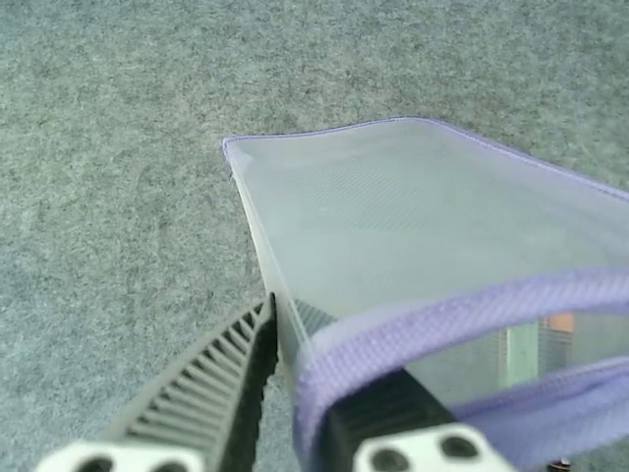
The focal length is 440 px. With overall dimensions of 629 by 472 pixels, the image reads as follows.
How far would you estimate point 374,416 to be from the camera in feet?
0.277

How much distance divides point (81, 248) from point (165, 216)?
0.176 feet

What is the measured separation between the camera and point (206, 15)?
307 mm

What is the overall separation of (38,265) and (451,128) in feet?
0.883

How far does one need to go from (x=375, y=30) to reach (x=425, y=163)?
113 millimetres

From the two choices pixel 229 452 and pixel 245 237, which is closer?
pixel 229 452

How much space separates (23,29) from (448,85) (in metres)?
0.294

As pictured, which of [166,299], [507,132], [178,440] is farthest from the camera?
[507,132]

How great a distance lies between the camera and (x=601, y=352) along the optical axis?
0.226 m

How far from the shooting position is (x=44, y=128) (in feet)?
0.950

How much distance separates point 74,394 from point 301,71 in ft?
0.790

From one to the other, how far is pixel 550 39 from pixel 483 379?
231 millimetres

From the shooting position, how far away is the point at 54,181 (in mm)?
281

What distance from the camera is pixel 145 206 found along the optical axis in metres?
0.276

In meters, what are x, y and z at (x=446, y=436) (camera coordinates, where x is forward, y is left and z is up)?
(0.074, -0.022, -0.033)

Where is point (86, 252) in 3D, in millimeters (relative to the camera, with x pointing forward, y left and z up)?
(270, 137, -10)

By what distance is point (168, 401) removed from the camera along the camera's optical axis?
3.45 inches

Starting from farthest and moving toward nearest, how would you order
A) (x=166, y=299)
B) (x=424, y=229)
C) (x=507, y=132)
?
1. (x=507, y=132)
2. (x=166, y=299)
3. (x=424, y=229)

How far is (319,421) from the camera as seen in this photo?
0.091 meters

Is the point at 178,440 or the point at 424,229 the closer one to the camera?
the point at 178,440

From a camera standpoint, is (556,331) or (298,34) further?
(298,34)

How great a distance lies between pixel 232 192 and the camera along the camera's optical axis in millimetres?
277

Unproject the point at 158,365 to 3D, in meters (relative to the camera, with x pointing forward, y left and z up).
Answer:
(0.254, 0.088, -0.073)
